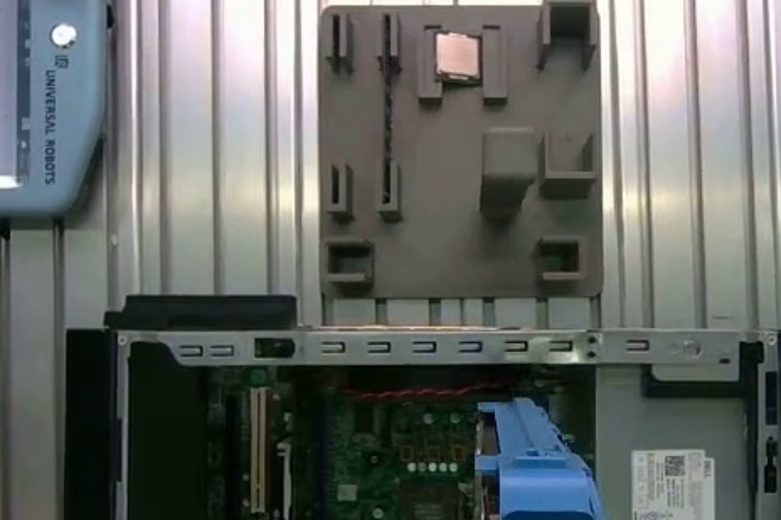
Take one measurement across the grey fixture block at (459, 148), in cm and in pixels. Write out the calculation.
True size ≈ 21.6 cm
Edges: (458, 7), (462, 296)
Apparent size = √((462 − 458)² + (296 − 7)²) = 289 px
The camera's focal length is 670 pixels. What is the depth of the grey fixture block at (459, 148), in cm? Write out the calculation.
Distance = focal length × true size / apparent size = 670 × 21.6 / 289 = 50.1 cm
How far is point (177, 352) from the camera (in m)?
0.319
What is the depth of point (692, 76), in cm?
51.1
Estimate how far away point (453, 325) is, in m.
0.498
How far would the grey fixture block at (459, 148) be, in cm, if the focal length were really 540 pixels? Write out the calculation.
Distance = focal length × true size / apparent size = 540 × 21.6 / 289 = 40.4 cm
